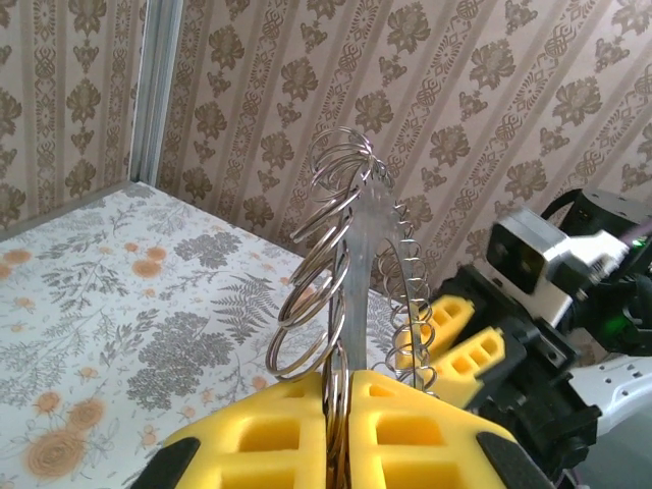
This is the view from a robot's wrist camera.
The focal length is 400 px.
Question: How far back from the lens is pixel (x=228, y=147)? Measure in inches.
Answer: Estimated at 30.5 inches.

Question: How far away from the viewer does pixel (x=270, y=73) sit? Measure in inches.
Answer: 27.3 inches from the camera.

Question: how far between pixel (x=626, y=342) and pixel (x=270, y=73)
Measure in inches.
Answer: I get 25.0 inches.

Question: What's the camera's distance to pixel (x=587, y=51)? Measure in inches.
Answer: 22.5 inches.

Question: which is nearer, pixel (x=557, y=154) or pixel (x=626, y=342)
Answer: Pixel (x=626, y=342), by the look of it.

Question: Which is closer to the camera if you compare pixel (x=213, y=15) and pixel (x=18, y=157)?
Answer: Pixel (x=18, y=157) sits closer.

